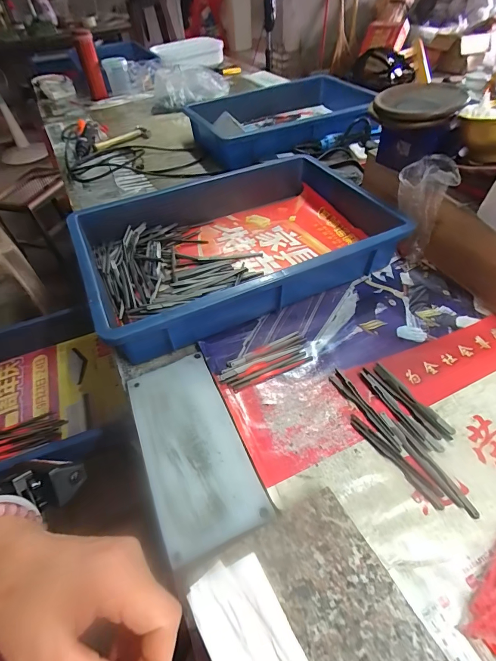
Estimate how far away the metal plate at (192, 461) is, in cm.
34.3
